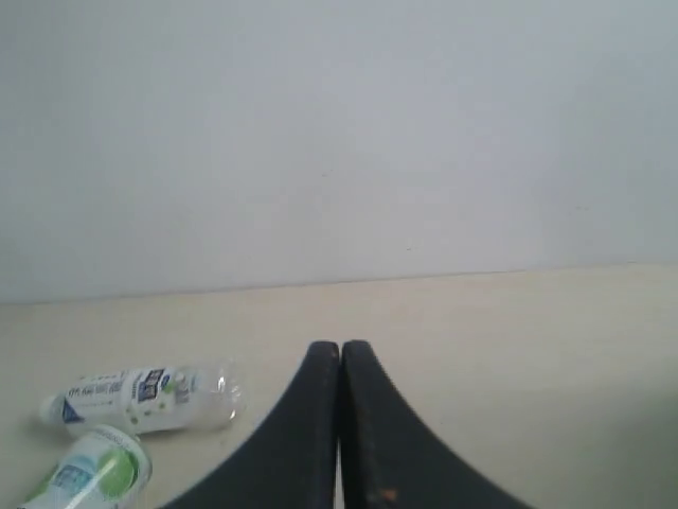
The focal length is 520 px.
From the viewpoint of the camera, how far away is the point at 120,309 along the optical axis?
817 mm

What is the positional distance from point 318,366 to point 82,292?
2.935ft

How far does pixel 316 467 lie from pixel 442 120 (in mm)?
592

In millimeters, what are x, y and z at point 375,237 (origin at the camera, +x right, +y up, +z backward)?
(52, -3, -714)

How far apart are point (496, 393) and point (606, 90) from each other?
0.345 meters

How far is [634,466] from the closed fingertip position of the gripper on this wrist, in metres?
0.382

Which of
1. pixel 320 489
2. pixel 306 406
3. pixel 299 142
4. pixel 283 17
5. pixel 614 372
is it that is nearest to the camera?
pixel 320 489

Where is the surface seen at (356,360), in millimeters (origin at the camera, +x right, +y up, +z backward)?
(4, -25, -105)

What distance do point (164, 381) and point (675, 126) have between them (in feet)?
1.956

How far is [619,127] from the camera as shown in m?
0.584

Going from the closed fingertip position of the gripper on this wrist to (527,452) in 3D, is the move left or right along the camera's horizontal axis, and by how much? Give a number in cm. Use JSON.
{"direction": "right", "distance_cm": 15.3}

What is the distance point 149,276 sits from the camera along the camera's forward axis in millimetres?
837

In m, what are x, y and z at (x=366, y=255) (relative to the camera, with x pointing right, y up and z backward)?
(0.040, -0.029, -0.731)

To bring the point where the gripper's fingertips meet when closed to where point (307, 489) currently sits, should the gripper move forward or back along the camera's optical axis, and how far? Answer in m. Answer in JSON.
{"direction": "back", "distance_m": 0.057}

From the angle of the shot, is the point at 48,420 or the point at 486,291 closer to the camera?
the point at 48,420

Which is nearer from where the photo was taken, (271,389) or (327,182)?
(271,389)

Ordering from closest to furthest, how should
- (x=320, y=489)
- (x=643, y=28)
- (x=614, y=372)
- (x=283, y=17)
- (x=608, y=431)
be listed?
(x=320, y=489) < (x=608, y=431) < (x=614, y=372) < (x=643, y=28) < (x=283, y=17)

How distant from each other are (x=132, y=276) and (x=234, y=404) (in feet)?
1.355

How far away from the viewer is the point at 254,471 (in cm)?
6.8

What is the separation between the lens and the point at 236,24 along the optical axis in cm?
62.5

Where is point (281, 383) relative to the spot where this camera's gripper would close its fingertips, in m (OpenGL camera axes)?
(-0.060, -0.129, -0.446)

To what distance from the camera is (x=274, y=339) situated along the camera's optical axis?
648 millimetres

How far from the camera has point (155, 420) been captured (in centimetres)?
50.3

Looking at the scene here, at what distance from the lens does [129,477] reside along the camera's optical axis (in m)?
0.428

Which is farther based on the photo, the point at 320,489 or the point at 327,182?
the point at 327,182

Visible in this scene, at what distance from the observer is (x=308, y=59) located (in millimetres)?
625

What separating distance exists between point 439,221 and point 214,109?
32.7 centimetres
